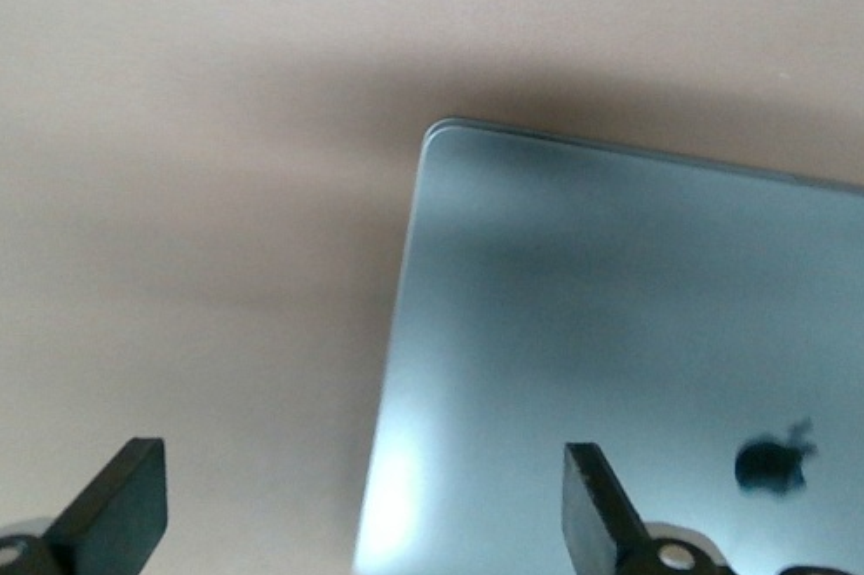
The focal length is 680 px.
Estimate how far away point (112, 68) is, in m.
0.23
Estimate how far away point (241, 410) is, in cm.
26.9
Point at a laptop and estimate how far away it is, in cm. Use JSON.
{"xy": [742, 330], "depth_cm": 23.9}
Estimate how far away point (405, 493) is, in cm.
27.3
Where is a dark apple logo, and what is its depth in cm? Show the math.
Pixel: (770, 462)
Endpoints: (738, 478), (816, 449)
Size in the image = √((816 - 738)² + (478 - 449)²) = 83 px
Real size ≈ 3.1 cm
Distance from the camera = focal length · real size / size in the image = 680 · 3.1 / 83 = 25.4 cm
